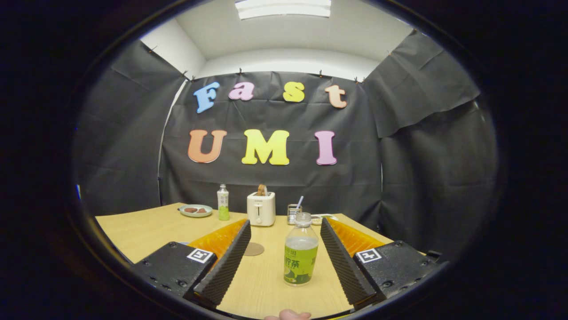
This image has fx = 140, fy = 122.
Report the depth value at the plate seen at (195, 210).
66.6 centimeters
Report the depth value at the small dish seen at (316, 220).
69.0 centimeters
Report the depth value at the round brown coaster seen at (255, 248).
37.9 centimeters
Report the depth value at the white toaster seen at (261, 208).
60.9 centimeters
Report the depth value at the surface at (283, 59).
118.1 centimeters
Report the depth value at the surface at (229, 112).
100.2 centimeters
